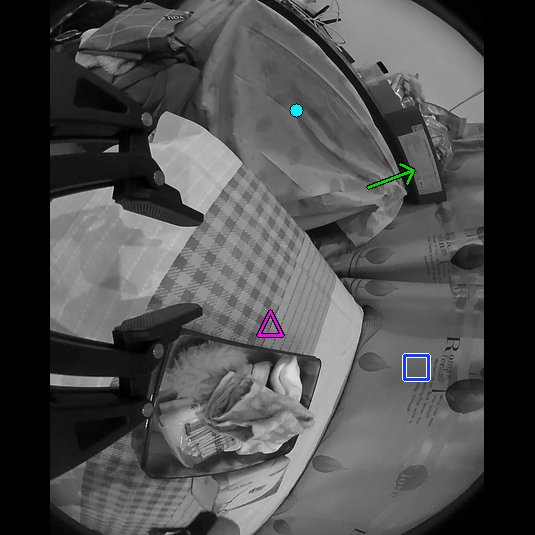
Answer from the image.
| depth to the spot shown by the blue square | 323 mm |
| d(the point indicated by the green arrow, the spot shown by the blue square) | 592 mm |
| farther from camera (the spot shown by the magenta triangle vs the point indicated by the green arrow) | The point indicated by the green arrow |
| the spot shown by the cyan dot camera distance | 496 mm |
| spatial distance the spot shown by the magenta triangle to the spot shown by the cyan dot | 608 mm |
